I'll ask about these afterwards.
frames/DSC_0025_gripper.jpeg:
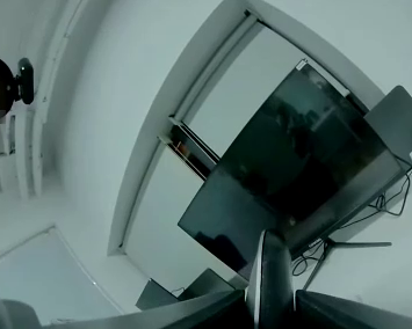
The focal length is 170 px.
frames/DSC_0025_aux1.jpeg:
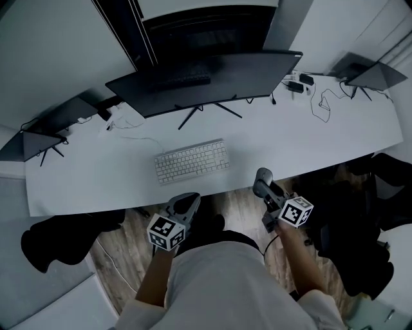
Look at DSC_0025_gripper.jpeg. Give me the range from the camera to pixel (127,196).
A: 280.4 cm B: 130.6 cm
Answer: B
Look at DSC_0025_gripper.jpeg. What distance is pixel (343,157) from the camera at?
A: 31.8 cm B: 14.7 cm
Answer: A
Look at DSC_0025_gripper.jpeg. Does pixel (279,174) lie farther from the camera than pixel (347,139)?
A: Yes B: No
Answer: A
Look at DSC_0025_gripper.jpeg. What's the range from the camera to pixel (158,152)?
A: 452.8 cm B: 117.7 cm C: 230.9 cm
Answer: B
